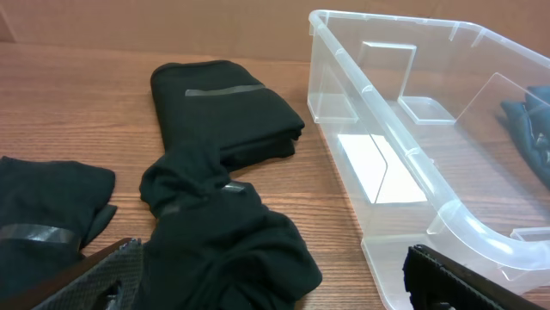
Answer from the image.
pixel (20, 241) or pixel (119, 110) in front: pixel (20, 241)
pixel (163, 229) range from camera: 20.7 cm
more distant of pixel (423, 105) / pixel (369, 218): pixel (423, 105)
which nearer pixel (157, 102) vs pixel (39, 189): pixel (39, 189)
